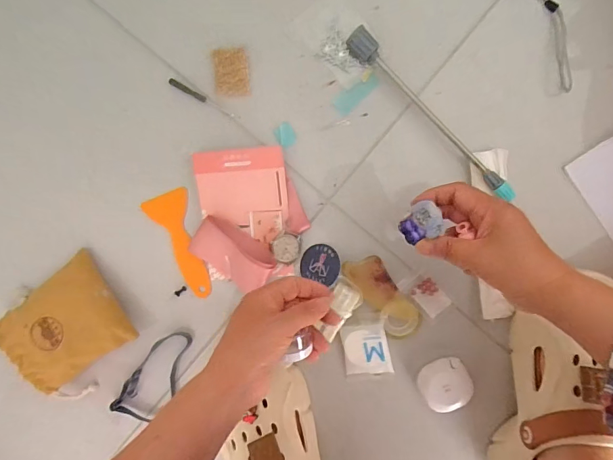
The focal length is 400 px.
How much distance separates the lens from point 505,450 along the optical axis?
1.423 feet

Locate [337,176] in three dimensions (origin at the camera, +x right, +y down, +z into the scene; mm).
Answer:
(34, -58, 431)

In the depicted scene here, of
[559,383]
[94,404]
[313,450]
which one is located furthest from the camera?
[94,404]

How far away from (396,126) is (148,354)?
1.234 feet

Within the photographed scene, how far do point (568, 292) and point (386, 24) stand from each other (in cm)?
29.6

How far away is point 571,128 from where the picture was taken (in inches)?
16.00

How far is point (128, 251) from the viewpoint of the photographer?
0.454m

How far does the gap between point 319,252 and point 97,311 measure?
248 millimetres

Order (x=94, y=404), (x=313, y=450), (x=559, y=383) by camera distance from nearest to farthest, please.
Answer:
1. (x=559, y=383)
2. (x=313, y=450)
3. (x=94, y=404)

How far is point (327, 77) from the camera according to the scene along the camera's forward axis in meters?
0.415

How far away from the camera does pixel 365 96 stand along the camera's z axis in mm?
415

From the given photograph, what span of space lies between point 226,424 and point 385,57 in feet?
1.188

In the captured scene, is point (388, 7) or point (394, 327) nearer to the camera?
point (388, 7)

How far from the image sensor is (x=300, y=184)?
430mm

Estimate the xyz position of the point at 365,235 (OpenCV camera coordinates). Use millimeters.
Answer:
(65, 6, 438)

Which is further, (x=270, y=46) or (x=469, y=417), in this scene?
(x=469, y=417)

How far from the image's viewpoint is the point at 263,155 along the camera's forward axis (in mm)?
417

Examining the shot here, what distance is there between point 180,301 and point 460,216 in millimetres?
316

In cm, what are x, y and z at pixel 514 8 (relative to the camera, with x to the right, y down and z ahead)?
(20.5, -21.9, 39.6)

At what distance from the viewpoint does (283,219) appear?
431 mm

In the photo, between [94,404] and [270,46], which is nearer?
[270,46]

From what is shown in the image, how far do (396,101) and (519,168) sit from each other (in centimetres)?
14.5

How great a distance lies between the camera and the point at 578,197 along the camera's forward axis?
0.418 m
